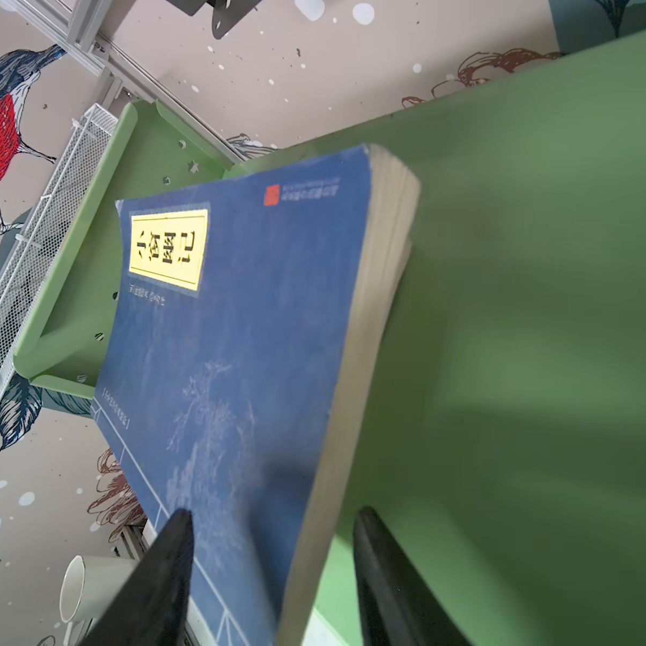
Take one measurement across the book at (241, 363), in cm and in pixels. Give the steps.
True span ~ 12.6 cm
Endpoints: (200, 613), (273, 170)
Span in the image = sqrt((273 - 200)**2 + (613 - 170)**2) = 449 px
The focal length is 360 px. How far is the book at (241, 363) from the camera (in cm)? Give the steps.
Depth = focal length * true span / span in the image = 360 * 12.6 / 449 = 10.1 cm
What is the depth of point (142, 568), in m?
0.07
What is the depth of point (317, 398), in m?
0.09
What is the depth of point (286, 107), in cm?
56.2
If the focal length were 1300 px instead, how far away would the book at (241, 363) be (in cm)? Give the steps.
Depth = focal length * true span / span in the image = 1300 * 12.6 / 449 = 36.5 cm
